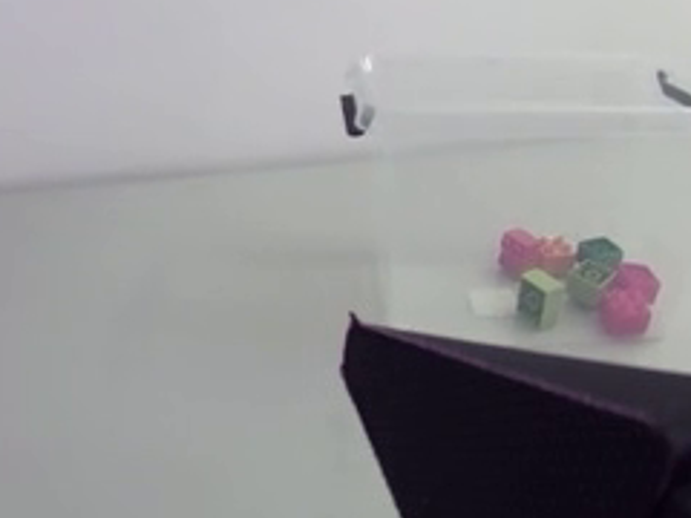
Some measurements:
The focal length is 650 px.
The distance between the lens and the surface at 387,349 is 0.099 m.
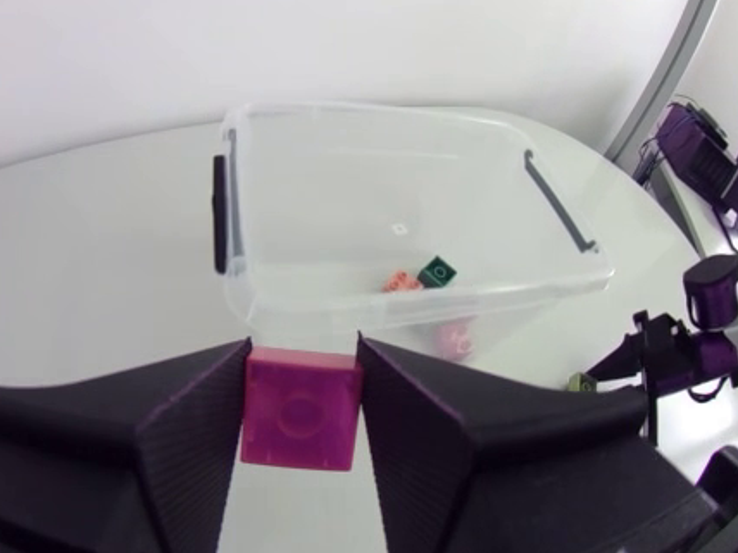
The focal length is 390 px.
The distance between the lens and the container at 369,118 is 0.303 m.
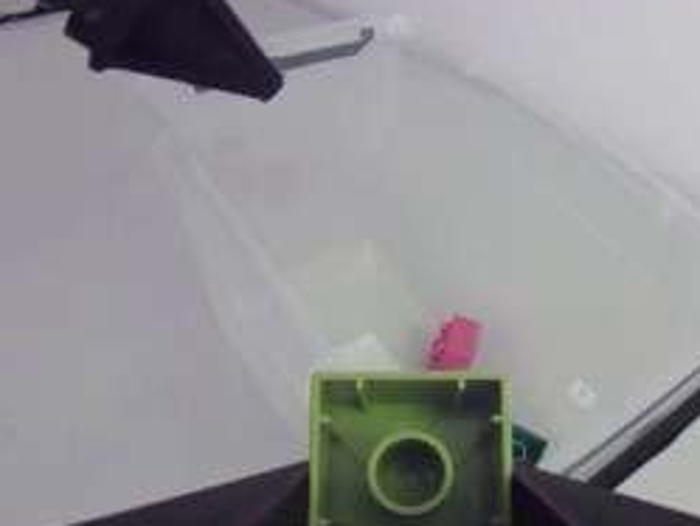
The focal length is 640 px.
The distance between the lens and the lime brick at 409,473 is 0.101 m.
